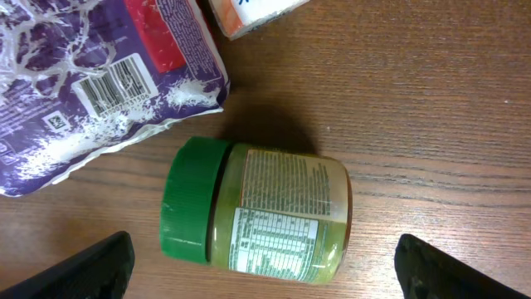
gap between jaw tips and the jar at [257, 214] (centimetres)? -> Around 2.2 cm.
